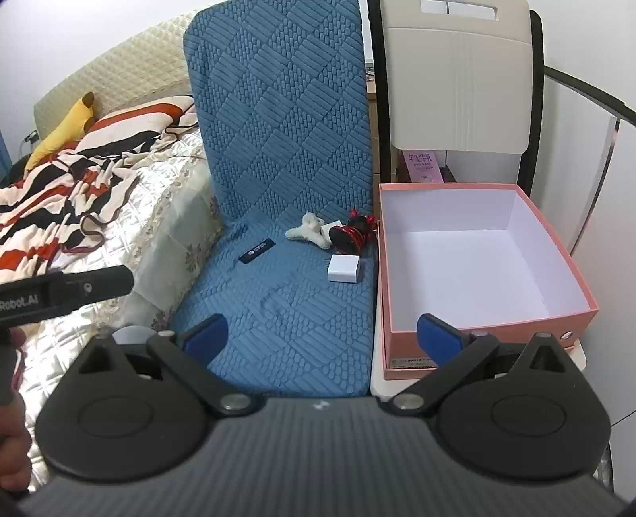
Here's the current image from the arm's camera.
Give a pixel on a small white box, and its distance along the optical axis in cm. column 344, row 269, 51.3 cm
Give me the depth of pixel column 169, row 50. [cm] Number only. 100.7
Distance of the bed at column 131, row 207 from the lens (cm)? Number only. 53.2
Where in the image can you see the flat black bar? column 256, row 251
